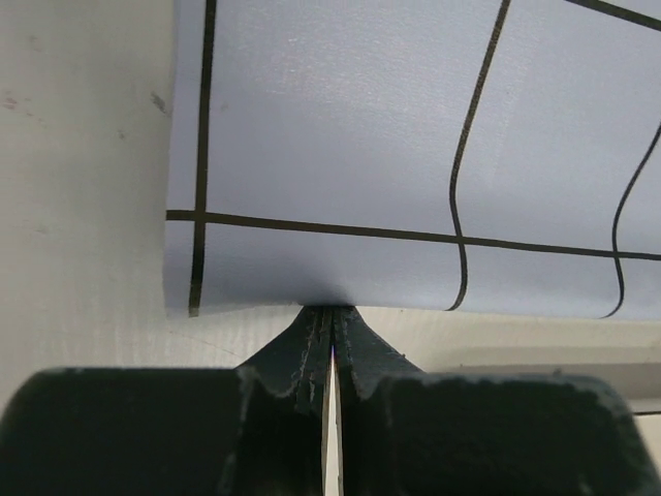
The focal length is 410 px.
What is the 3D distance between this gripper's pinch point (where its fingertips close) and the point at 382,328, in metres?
0.030

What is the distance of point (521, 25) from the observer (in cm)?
12.8

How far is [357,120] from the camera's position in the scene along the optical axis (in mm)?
128

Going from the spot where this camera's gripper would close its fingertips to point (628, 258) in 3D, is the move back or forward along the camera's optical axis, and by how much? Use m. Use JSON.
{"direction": "forward", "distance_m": 0.028}

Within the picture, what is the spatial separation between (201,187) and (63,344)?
75 millimetres

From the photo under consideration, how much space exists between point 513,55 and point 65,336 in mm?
174

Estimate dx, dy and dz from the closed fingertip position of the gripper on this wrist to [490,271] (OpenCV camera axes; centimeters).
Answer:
(6.1, -1.1, 0.6)

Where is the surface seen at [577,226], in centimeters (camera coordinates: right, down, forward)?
(10.3, -1.1, 16.8)

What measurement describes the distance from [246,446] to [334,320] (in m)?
0.080

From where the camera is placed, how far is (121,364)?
0.142 metres

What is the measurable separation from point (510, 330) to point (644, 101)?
0.105m

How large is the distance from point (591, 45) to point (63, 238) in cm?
18.1

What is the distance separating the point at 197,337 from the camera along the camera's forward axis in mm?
145

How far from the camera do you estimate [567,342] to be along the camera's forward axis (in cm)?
20.2

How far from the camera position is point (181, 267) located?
0.365ft

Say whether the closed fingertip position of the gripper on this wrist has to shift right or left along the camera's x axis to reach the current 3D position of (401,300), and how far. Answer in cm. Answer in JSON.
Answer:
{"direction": "right", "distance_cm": 2.5}

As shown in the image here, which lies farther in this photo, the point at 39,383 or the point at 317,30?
the point at 317,30

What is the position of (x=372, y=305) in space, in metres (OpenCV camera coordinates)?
(0.014, 0.018, 0.141)

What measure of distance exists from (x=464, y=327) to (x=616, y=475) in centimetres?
15.6

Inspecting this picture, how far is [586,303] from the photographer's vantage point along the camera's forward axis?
0.567ft

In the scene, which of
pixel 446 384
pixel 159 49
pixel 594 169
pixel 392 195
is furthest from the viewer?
pixel 594 169

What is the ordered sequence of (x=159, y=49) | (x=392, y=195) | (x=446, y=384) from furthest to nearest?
(x=392, y=195), (x=159, y=49), (x=446, y=384)

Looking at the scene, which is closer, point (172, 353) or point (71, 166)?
point (71, 166)

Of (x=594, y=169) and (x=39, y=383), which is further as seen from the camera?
(x=594, y=169)

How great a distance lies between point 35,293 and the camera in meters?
0.123

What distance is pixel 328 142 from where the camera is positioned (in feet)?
0.415

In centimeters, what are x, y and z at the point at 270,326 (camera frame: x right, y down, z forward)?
(-2.3, 2.8, 15.1)
